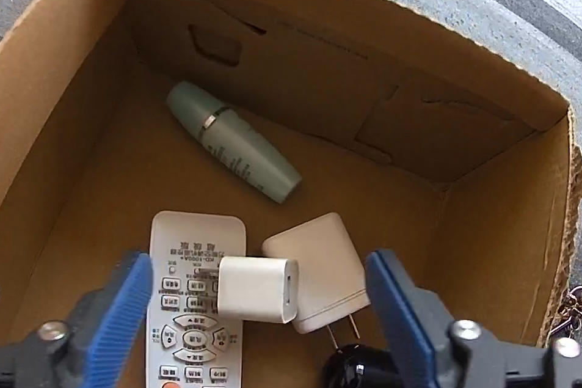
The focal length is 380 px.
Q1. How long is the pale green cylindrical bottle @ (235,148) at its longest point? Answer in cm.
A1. 8.8

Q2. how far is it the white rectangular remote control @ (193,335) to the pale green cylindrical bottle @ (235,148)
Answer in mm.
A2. 97

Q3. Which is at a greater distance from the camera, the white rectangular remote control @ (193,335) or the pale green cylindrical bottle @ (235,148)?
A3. pale green cylindrical bottle

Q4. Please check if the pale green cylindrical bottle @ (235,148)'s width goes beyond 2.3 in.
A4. no

